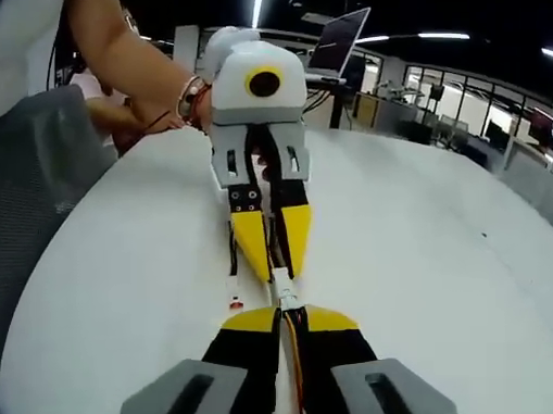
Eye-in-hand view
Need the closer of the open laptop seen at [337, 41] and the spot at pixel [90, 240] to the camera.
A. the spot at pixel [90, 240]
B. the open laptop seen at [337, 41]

A.

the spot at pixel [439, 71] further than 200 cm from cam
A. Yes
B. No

A.

